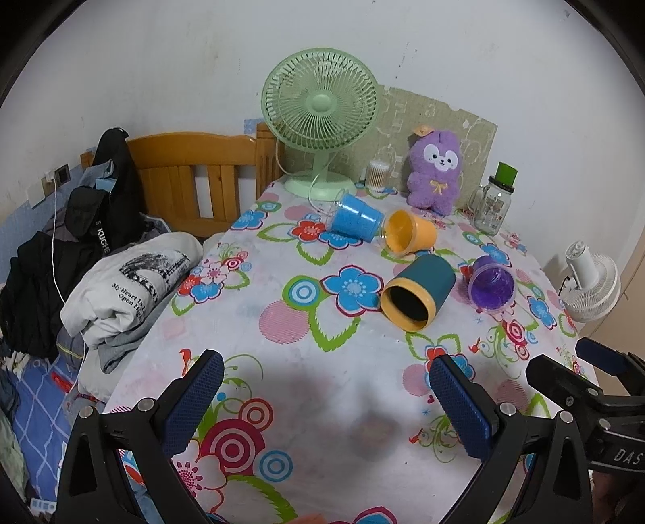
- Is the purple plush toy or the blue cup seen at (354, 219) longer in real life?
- The purple plush toy
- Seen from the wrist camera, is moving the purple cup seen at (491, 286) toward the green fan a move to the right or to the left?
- Left
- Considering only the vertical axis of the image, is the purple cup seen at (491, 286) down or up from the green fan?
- Down
